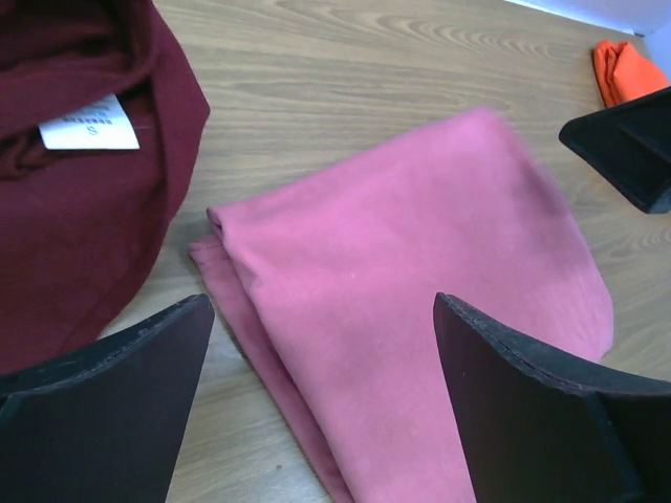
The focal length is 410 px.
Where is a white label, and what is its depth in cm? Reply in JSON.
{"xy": [89, 126], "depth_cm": 14.5}
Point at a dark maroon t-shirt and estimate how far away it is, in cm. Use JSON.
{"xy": [73, 199], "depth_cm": 14.6}
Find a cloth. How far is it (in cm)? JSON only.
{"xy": [419, 272], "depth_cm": 26.7}
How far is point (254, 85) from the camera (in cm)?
27.4
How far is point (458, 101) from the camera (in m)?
0.367
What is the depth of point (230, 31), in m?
0.278
